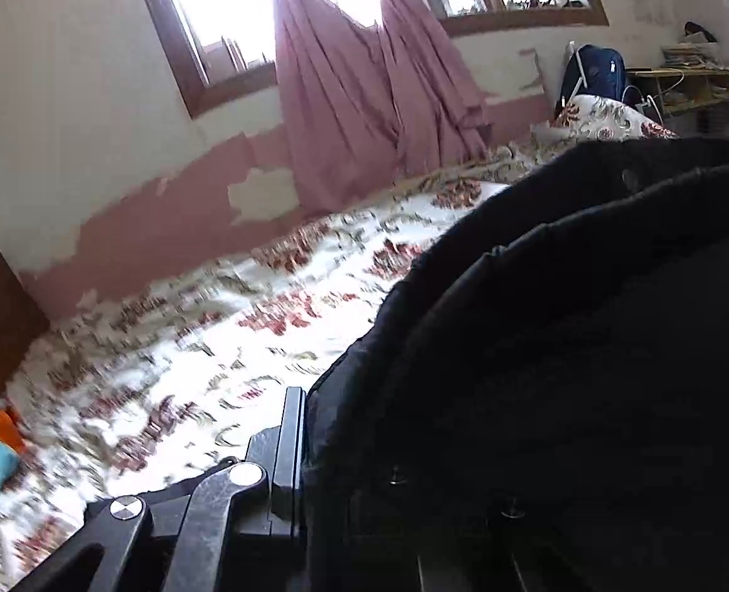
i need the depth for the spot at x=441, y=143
~1.149 meters.

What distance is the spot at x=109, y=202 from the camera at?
~1.043 meters.

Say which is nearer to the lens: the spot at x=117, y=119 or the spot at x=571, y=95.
The spot at x=117, y=119.

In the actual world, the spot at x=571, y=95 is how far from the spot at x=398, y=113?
~0.696 meters.

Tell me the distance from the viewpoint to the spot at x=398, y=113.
~1.087 meters.

